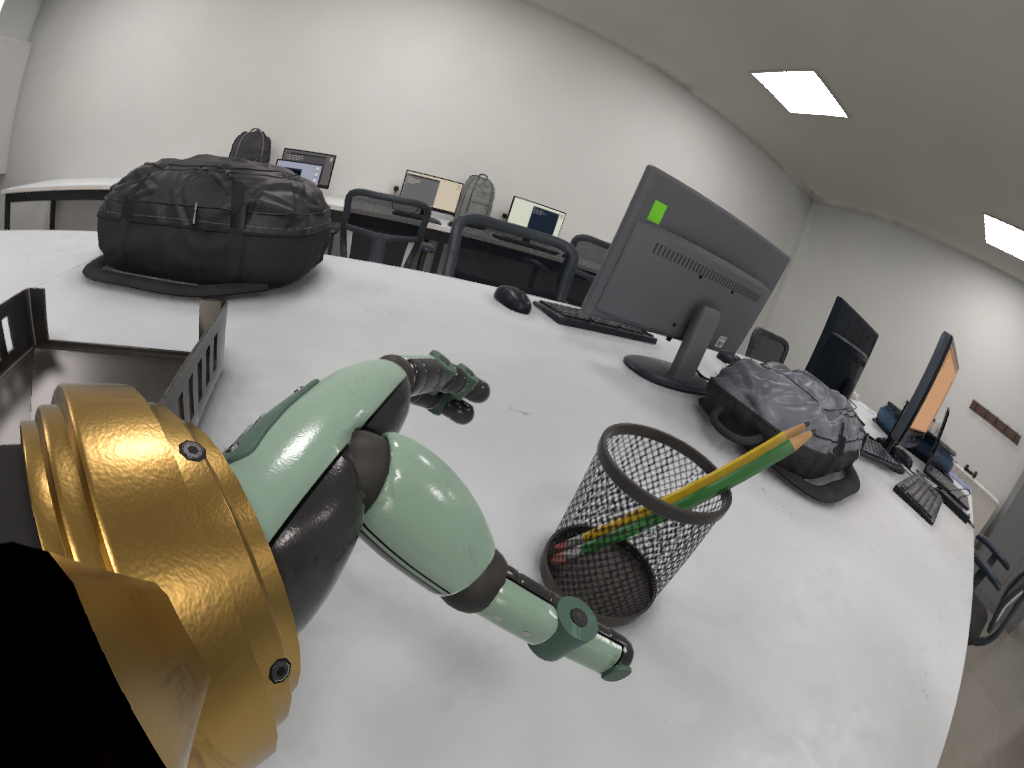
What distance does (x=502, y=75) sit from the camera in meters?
2.370

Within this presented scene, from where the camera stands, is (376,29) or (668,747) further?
(376,29)

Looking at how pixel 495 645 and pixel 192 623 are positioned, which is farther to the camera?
pixel 495 645

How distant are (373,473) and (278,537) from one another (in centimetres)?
2.5

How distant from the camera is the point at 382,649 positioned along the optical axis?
0.155 meters

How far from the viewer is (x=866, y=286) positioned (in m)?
3.211

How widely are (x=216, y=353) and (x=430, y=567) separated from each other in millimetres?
309

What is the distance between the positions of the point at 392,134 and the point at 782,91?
2.948 metres

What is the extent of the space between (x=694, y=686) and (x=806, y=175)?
16.791 feet

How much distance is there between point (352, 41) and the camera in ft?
6.278

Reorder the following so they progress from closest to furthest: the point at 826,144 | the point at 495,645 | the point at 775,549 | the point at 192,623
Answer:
the point at 192,623 < the point at 495,645 < the point at 775,549 < the point at 826,144

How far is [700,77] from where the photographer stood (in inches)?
94.79

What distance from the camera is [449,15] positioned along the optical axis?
200.5 centimetres

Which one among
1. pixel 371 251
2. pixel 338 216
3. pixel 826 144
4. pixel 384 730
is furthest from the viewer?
pixel 826 144

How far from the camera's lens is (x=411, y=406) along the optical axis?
1.193 ft

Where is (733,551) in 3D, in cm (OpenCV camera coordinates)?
(19.8, 15.0, 29.9)

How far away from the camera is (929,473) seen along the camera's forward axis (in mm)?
853

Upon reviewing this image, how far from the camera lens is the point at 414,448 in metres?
0.080

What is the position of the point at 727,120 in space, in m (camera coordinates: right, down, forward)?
(2.172, -2.656, 3.009)

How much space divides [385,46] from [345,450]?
3197 mm

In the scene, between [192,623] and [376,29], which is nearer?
[192,623]

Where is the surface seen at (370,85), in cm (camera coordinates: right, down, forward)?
(-99.3, -209.5, 213.8)

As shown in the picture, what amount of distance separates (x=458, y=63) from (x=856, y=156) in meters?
3.408
